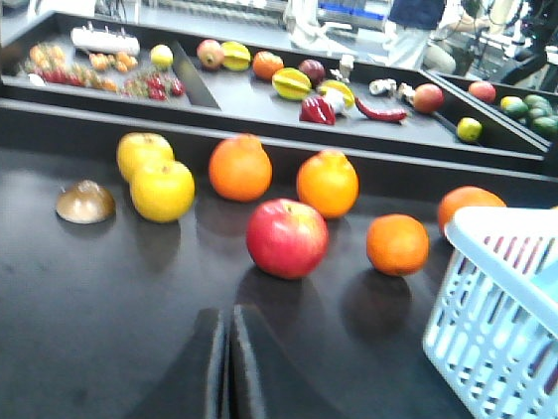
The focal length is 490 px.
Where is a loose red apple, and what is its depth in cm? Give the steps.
Position in the image: (288, 236)
Edges: (248, 226), (326, 252)
Span in pixels = sqrt((326 - 248)^2 + (252 - 226)^2) = 82 px
Real span: about 9.6 cm
Distance from the camera = focal length * real span / span in pixels = 490 * 9.6 / 82 = 57.4 cm
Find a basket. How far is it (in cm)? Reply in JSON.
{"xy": [498, 224], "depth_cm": 47.7}
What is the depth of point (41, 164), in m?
0.733
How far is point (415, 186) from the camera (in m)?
0.861
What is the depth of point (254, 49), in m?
1.520
